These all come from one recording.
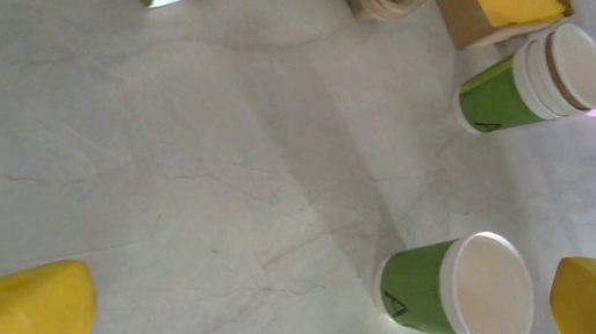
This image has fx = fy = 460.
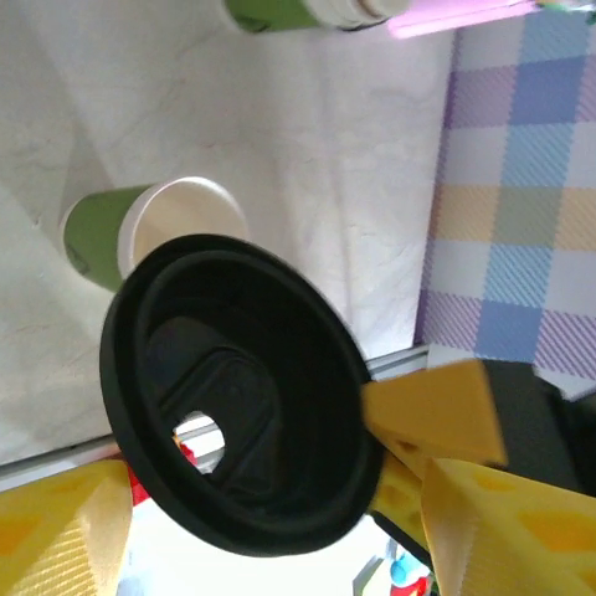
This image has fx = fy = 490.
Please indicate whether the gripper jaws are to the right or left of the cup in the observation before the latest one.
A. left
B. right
A
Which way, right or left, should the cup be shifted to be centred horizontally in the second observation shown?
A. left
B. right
B
